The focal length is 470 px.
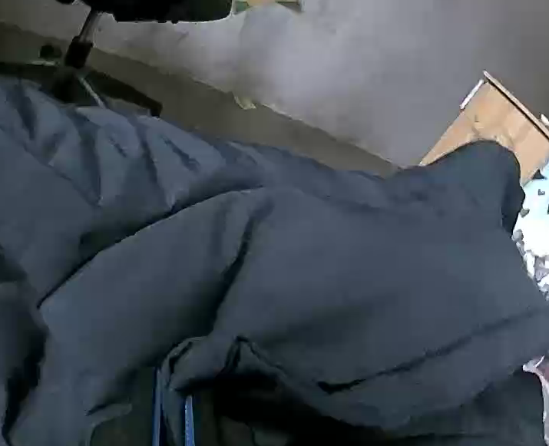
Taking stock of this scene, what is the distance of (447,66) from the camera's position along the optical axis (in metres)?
2.152

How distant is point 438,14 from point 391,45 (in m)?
0.288

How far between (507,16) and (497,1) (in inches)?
4.93

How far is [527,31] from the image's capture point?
214.7 cm

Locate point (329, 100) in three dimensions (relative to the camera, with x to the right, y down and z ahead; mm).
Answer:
(265, -552, 2080)

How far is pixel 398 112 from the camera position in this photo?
2.271 metres

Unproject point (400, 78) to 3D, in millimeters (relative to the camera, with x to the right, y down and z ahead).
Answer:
(621, -679, 2118)

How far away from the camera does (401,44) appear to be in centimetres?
198.1

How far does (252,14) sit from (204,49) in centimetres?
22.9

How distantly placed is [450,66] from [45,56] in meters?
1.861

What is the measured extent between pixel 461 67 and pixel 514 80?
454 millimetres

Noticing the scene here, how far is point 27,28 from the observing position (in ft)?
4.409

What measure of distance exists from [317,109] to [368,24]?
460 mm

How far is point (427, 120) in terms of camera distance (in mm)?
2366

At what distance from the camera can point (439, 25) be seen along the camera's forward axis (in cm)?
196.7

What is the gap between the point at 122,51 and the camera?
5.124 feet

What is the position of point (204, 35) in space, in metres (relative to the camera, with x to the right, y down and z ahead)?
(-0.234, -0.703, 1.649)

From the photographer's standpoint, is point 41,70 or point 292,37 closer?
point 41,70

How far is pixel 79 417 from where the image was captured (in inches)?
5.16
